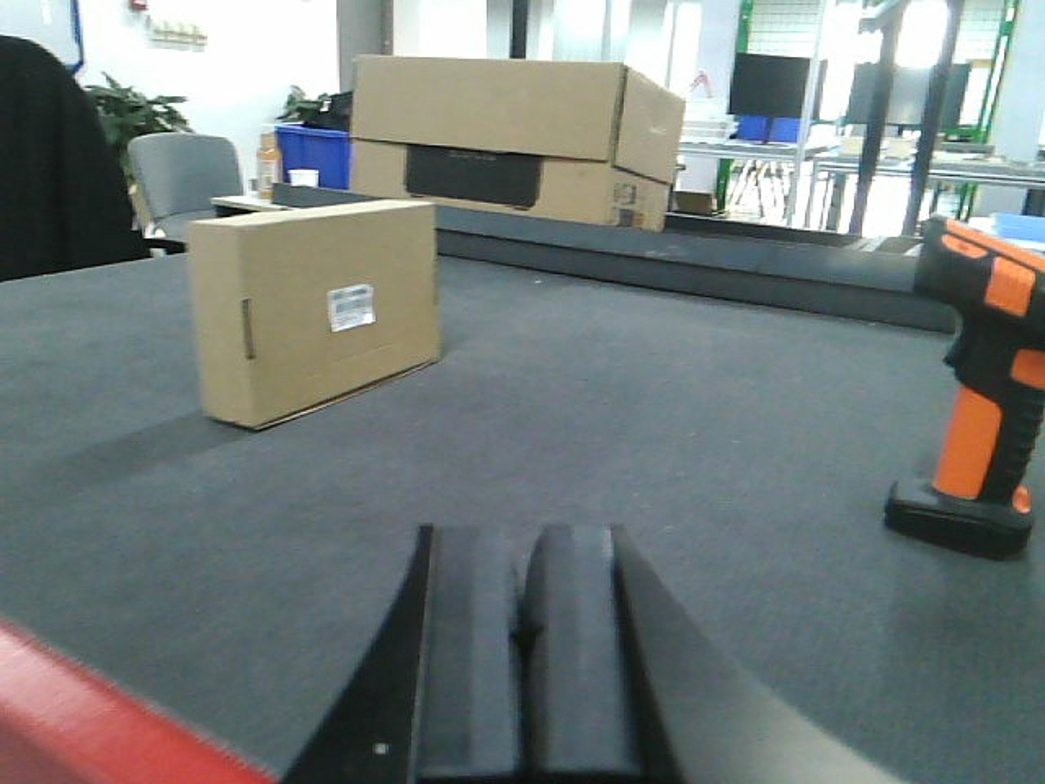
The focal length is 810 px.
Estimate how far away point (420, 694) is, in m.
0.081
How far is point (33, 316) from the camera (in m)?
0.861
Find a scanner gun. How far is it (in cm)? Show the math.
Position in the image: (980, 394)
Edges: (956, 535), (994, 238)
Span in pixels = √((994 - 956)² + (535 - 238)²) = 299 px
True span ≈ 16.6 cm
Distance = focal length × true span / span in pixels = 810 × 16.6 / 299 = 45.0 cm
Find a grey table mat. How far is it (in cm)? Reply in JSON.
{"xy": [655, 423], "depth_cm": 63.2}
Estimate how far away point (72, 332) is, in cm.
80.7
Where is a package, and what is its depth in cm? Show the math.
Position in the image: (312, 306)
Edges: (309, 207), (321, 404)
Span in pixels = √((321 - 309)² + (404 - 207)²) = 197 px
True span ≈ 15.2 cm
Distance = focal length × true span / span in pixels = 810 × 15.2 / 197 = 62.5 cm
